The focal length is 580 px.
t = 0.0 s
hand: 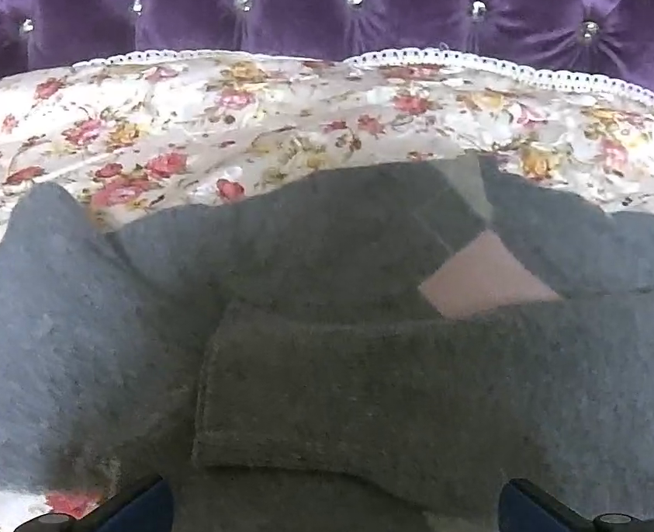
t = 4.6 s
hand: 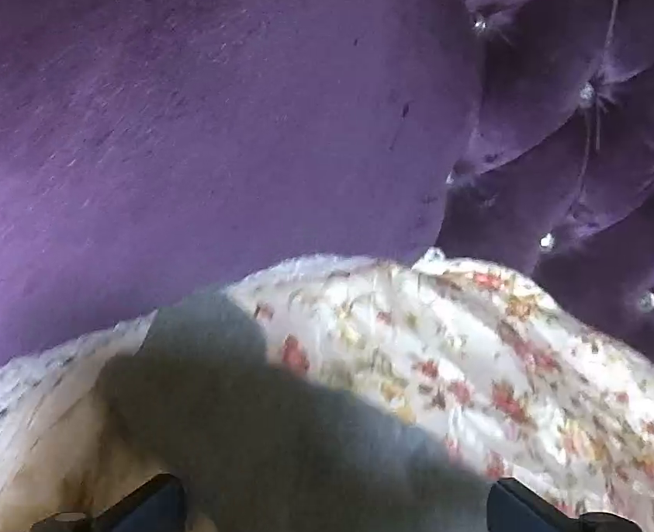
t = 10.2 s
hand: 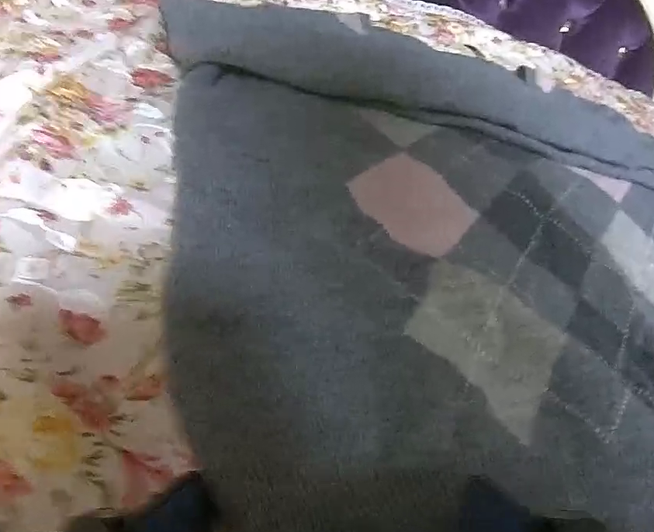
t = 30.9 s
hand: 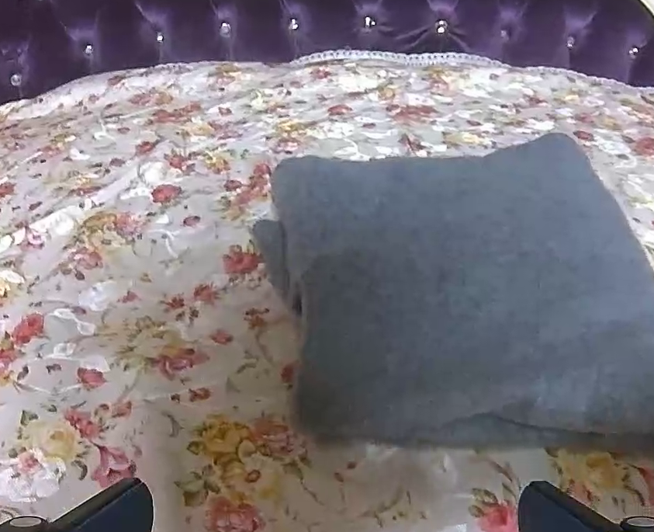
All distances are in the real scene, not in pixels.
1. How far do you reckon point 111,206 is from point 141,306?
0.124 meters
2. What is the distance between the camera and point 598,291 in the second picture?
0.455 meters
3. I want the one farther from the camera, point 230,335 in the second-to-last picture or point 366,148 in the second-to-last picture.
point 366,148 in the second-to-last picture
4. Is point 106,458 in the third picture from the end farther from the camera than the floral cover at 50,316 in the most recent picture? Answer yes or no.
no
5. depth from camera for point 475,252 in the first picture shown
0.252 meters
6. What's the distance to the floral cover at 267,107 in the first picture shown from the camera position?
0.361 meters
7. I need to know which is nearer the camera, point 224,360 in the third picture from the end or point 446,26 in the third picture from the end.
point 224,360 in the third picture from the end
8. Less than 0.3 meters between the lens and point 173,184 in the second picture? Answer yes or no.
yes
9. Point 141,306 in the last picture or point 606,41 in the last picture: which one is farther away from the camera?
point 606,41 in the last picture
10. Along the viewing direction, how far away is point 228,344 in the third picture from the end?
0.196 meters
